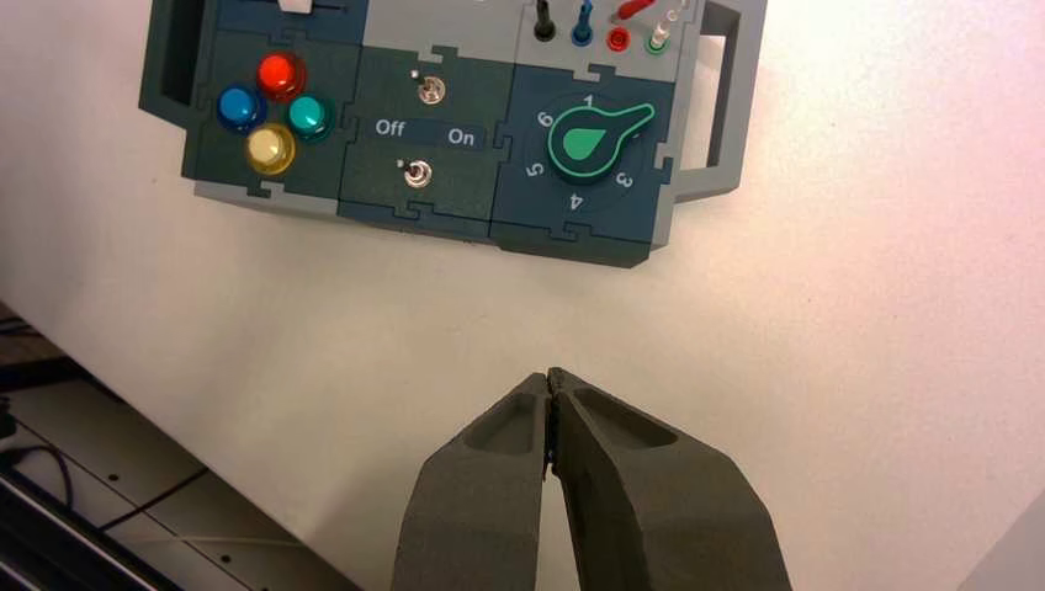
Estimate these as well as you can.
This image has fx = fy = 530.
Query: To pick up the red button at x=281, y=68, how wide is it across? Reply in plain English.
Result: Approximately 1.1 inches.
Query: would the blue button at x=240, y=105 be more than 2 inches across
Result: No
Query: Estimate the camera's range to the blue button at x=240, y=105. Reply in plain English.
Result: Close to 12.9 inches.
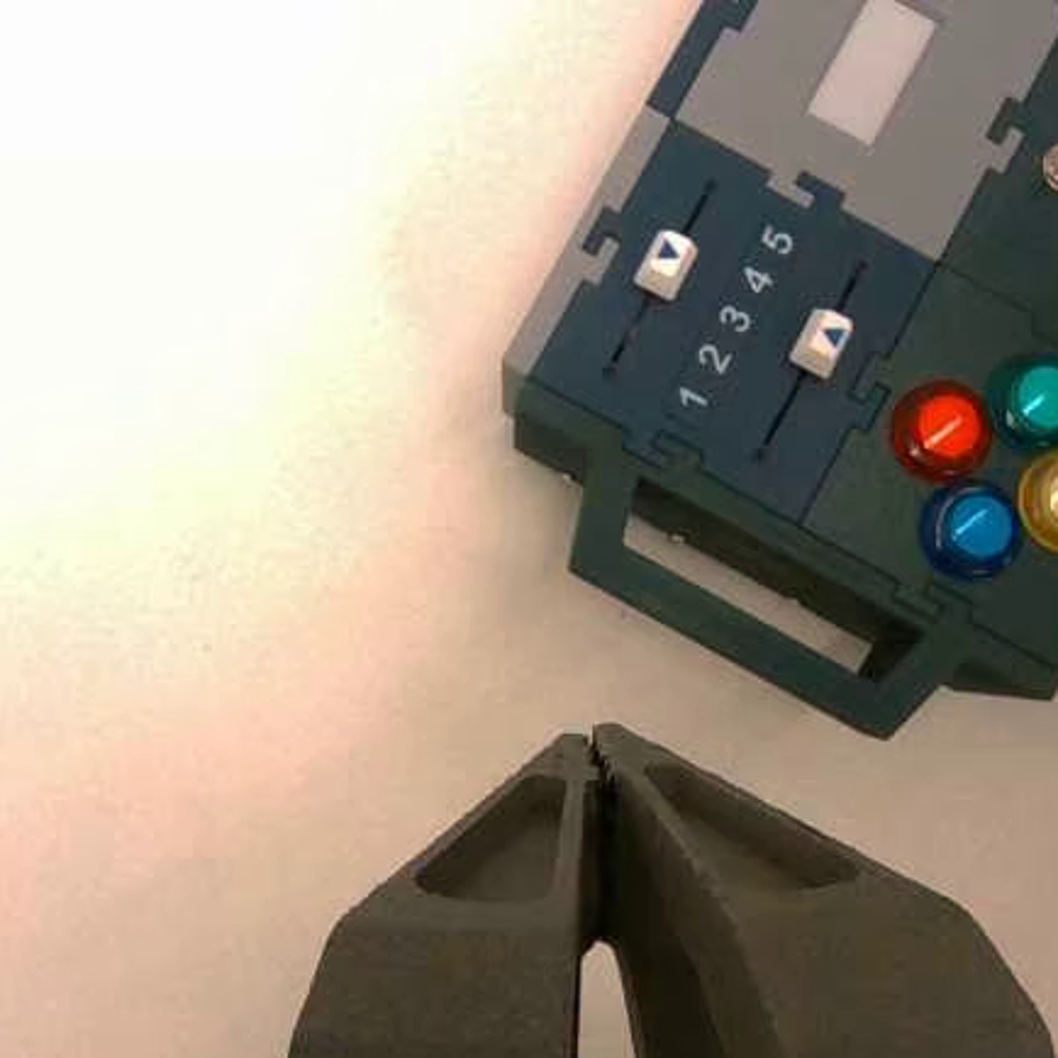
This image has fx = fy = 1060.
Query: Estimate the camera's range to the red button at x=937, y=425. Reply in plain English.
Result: Close to 13.0 inches.
